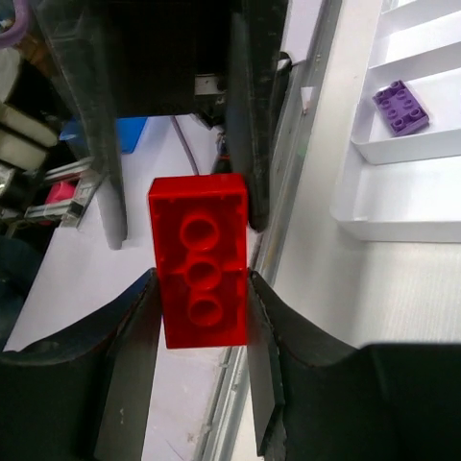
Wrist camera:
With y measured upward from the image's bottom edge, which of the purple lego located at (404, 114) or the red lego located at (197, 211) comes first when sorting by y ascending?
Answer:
The red lego
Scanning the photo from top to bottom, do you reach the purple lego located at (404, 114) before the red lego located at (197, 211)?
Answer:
Yes
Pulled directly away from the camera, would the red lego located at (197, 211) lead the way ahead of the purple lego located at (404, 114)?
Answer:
No
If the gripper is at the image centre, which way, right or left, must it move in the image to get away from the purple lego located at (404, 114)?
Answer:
Left
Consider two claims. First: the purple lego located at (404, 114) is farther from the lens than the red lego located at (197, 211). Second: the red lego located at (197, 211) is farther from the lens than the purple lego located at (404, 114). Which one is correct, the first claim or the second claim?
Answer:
The first claim
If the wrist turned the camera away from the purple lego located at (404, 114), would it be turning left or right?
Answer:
Left
